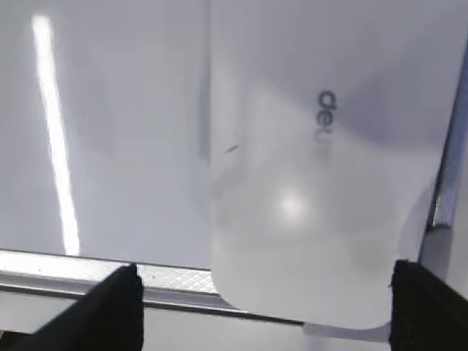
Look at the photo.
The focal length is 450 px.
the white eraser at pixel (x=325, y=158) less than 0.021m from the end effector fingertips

No

